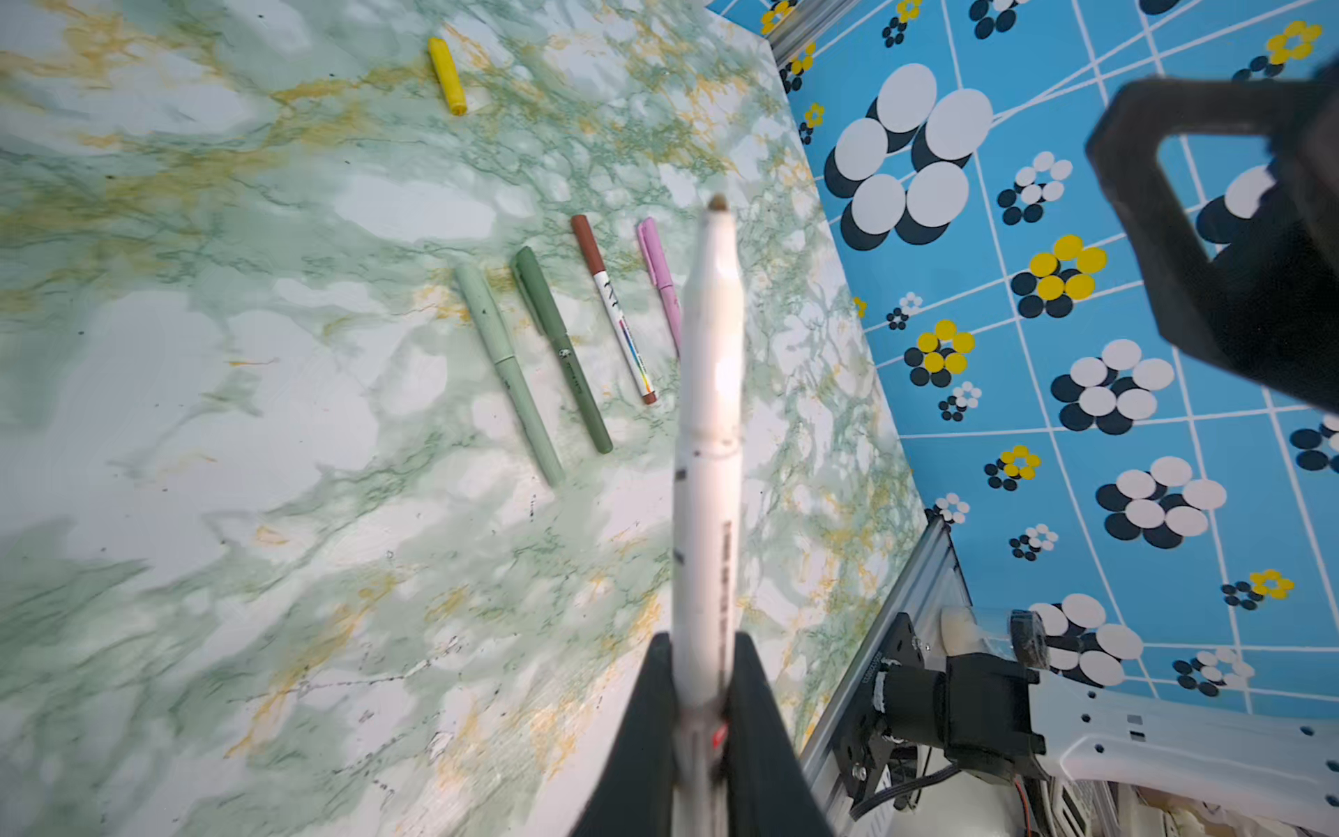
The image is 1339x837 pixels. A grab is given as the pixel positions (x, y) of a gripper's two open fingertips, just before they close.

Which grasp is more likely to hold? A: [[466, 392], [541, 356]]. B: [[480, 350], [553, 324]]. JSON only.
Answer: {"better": "A", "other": "blocked"}

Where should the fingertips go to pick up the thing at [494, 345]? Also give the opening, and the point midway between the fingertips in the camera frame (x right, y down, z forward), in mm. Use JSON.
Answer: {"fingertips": [[483, 390], [531, 371]], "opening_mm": 33, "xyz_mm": [-116, -4, 287]}

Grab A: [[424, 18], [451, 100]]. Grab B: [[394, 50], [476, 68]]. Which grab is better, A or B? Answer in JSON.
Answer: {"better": "B", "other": "finger_hits_object"}

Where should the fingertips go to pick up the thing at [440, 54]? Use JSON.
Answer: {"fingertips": [[419, 76], [469, 85]]}

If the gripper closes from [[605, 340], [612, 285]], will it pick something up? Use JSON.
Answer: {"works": false, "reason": "slips"}

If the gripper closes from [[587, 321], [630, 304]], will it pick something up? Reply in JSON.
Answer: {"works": true}

